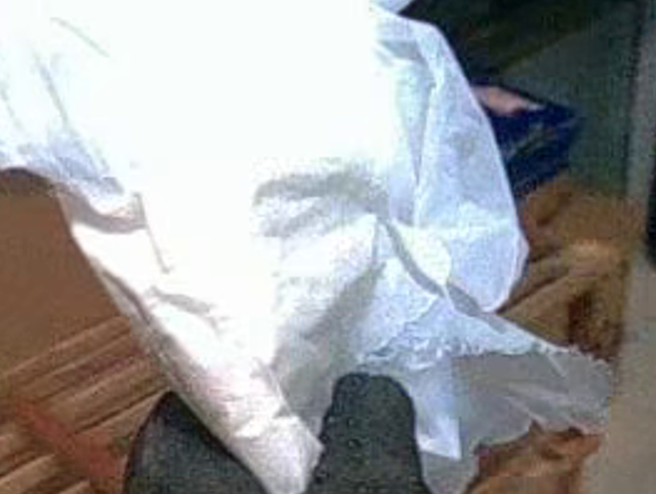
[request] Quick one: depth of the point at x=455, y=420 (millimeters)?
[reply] 109mm.
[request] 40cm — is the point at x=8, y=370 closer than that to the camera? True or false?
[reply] False.
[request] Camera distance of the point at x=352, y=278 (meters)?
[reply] 0.094m.
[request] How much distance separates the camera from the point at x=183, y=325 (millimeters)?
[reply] 81mm.
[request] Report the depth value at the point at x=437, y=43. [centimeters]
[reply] 12.1cm.
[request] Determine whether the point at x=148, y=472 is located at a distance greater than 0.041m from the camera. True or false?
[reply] True.
